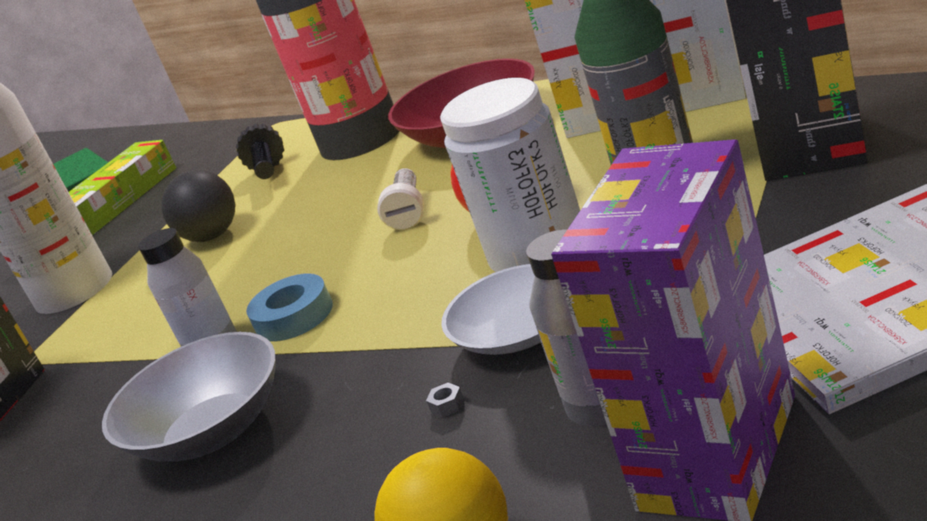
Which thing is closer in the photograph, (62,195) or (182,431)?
(182,431)

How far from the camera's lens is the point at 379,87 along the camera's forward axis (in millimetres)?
1110

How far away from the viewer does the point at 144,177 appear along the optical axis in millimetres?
1224

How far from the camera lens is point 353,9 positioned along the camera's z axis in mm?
1079

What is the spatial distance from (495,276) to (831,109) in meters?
0.26

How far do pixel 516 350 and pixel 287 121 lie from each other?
0.65m

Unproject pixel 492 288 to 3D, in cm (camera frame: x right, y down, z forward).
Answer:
(2.0, 1.9, 78.3)

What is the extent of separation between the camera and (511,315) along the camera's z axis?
30.11 inches

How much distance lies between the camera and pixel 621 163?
0.56m

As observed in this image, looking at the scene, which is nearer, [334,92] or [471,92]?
[471,92]

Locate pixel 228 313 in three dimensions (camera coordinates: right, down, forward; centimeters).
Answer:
(-18.9, 4.3, 91.2)

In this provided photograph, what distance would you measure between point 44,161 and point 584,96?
47.5cm

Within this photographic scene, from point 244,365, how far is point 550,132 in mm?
269

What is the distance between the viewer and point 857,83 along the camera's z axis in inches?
35.72

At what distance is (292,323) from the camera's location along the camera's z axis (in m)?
0.84

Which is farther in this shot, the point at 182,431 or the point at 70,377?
the point at 70,377

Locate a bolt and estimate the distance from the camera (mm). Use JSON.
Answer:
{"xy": [260, 149], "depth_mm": 1125}

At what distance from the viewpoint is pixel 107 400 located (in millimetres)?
853
